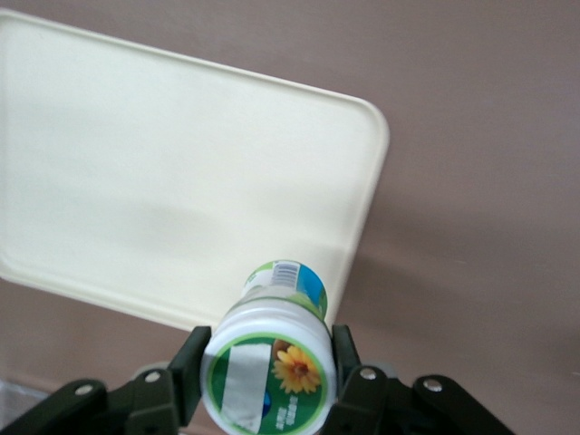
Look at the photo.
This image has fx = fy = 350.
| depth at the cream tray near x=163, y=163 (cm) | 34.2 |
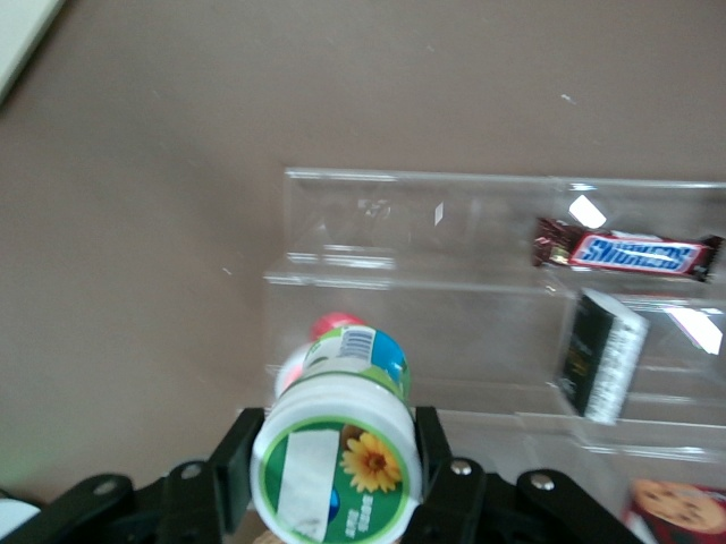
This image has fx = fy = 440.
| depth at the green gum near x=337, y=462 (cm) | 13.2 |
